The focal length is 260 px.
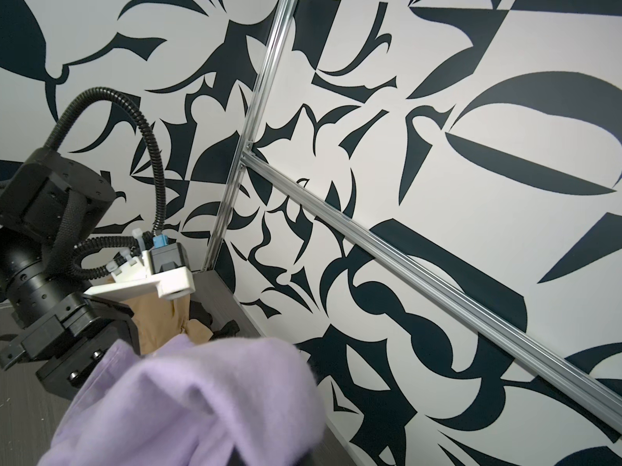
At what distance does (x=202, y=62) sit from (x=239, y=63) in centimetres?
10.5

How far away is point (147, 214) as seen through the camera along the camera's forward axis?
26.96 inches

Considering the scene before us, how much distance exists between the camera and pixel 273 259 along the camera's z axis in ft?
2.528

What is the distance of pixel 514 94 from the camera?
0.444m

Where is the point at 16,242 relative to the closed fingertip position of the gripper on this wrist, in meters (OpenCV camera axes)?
(-0.249, -0.043, 0.105)

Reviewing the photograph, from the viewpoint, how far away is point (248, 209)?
2.698ft

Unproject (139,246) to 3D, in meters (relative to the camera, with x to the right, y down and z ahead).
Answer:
(-0.165, 0.012, 0.230)

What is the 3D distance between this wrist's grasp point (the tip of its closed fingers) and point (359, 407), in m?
0.636

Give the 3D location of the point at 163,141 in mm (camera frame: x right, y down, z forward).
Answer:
(-379, -220, 620)

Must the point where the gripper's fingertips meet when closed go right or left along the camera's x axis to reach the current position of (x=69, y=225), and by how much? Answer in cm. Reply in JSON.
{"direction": "left", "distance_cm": 18.7}

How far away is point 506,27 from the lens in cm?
44.5

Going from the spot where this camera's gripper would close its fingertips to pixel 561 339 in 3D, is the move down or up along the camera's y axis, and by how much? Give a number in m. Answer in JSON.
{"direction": "down", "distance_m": 0.094}

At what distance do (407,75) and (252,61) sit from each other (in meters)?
0.407

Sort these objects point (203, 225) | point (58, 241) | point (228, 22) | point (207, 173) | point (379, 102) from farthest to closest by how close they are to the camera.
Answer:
point (203, 225) → point (207, 173) → point (228, 22) → point (379, 102) → point (58, 241)

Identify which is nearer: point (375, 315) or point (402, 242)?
point (402, 242)

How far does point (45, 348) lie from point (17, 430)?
39.1 centimetres

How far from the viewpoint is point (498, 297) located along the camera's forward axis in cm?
47.6

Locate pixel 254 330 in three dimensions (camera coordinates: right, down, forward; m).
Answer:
(-0.174, 0.272, 0.759)

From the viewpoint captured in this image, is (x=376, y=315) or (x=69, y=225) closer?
(x=69, y=225)

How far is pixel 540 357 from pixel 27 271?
2.088 feet

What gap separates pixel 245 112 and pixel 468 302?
68.8 cm

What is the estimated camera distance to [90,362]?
0.191 m

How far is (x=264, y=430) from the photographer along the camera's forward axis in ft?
0.213

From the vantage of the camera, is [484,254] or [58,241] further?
[484,254]

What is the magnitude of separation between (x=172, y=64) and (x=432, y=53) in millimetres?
530

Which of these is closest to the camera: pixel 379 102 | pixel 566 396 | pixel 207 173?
pixel 566 396

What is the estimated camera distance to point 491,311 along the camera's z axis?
0.471 metres
